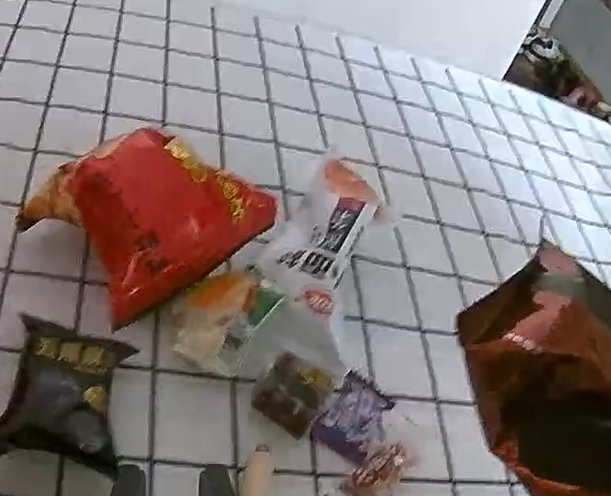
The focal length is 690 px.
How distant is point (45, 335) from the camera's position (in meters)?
0.269

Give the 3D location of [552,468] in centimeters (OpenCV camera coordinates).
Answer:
(6.8, 5.6, 16.7)

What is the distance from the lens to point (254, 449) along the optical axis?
0.296 meters

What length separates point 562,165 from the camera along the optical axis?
0.605 metres

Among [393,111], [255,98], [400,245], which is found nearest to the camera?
[400,245]

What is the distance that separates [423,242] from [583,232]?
181 mm

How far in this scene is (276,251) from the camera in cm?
36.2

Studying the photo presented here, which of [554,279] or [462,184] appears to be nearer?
[554,279]

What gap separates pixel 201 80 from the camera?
1.585 feet

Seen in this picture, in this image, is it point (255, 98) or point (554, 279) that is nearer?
point (554, 279)

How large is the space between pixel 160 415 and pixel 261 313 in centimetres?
6.5

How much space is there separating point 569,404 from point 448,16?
127.9 cm

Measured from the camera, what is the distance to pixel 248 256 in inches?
14.68

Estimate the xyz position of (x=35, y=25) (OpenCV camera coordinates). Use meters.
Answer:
(-0.195, -0.172, 0.467)

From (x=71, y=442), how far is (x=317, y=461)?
116 millimetres

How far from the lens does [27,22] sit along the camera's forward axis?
0.467m

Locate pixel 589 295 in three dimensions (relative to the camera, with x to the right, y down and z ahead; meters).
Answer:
(0.080, 0.011, 0.181)

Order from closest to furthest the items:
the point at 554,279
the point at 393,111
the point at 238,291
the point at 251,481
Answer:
the point at 554,279, the point at 251,481, the point at 238,291, the point at 393,111

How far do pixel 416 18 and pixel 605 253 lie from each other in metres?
0.899

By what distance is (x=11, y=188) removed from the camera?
13.86 inches

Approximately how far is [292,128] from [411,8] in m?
0.925

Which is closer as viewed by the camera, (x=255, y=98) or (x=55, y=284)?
(x=55, y=284)

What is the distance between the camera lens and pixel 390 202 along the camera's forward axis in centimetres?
46.2
